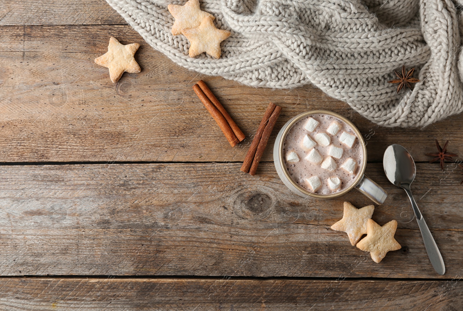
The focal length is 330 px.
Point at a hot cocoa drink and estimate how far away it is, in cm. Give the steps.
Position in the image: (323, 154)
Opposite edges: (299, 120), (345, 188)
Apparent span = sqrt((345 - 299)^2 + (188 - 120)^2) = 82 px
True span ≈ 7.9 cm
Distance from the camera = focal length * true span / apparent span = 330 * 7.9 / 82 = 31.8 cm
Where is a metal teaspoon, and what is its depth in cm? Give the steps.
Position in the image: (404, 180)
Opposite edges: (391, 144), (442, 274)
Apparent span = sqrt((442 - 391)^2 + (274 - 144)^2) = 140 px
True span ≈ 14.2 cm
Distance from the camera = focal length * true span / apparent span = 330 * 14.2 / 140 = 33.5 cm
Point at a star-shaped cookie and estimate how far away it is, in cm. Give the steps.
Position in the image: (205, 38)
Opposite edges: (189, 40), (229, 34)
Apparent span = sqrt((229 - 189)^2 + (40 - 34)^2) = 40 px
True span ≈ 4.1 cm
Distance from the camera = focal length * true span / apparent span = 330 * 4.1 / 40 = 33.8 cm
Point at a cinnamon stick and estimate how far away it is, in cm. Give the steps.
Position in the image: (257, 139)
Opposite edges: (243, 171), (272, 103)
Apparent span = sqrt((272 - 243)^2 + (171 - 103)^2) = 74 px
True span ≈ 7.6 cm
Distance from the camera = focal length * true span / apparent span = 330 * 7.6 / 74 = 33.9 cm
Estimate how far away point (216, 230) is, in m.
0.336
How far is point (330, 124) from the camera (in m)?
0.317
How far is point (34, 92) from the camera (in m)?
0.343
